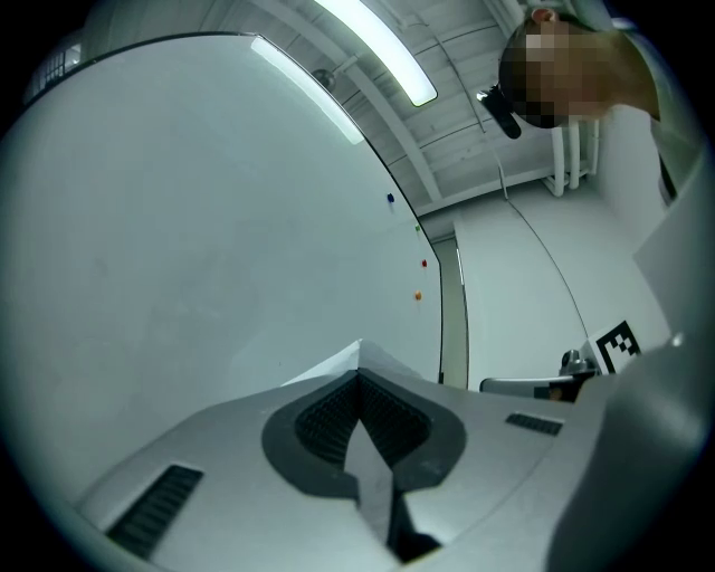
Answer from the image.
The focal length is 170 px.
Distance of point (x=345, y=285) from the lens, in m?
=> 0.262
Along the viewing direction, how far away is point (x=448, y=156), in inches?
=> 51.2
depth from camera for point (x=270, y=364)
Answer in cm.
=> 14.7
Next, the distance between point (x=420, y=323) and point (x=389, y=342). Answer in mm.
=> 212
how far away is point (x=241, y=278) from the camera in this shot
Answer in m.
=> 0.143
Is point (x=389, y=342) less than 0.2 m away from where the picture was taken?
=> No
